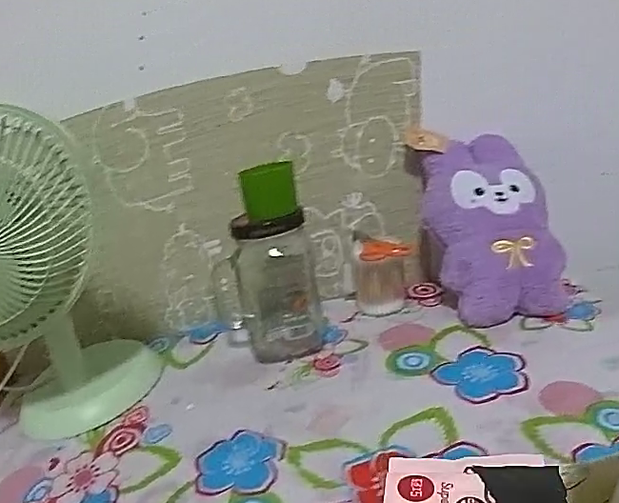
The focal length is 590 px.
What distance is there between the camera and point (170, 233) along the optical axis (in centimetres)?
67.4

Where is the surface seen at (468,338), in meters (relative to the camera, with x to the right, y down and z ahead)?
(0.152, 0.083, 0.547)

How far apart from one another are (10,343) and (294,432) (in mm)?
273

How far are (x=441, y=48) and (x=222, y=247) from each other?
0.33 metres

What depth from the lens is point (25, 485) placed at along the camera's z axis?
0.46m

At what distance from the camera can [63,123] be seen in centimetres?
62.6

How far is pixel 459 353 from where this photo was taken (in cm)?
52.2

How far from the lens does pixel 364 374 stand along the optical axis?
0.52 m

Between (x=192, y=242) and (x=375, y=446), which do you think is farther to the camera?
(x=192, y=242)

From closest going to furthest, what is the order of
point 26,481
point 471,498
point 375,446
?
point 471,498, point 375,446, point 26,481

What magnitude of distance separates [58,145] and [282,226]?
21.5 cm

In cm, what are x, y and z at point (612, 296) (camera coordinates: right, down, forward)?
(41.3, 4.7, 73.3)

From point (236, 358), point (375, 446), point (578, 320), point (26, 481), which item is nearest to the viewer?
point (375, 446)

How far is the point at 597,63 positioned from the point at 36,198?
24.30 inches

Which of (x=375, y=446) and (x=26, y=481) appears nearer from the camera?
(x=375, y=446)

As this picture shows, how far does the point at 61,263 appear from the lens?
1.511 feet

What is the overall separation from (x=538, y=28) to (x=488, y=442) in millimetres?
497

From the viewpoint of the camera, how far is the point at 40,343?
0.69 metres

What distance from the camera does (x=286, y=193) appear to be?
21.28 inches

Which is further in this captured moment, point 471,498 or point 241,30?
point 241,30

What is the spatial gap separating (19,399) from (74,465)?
21.2 centimetres

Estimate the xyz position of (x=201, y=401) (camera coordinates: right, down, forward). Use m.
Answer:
(-0.103, 0.133, 0.530)

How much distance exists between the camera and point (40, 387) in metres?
0.59
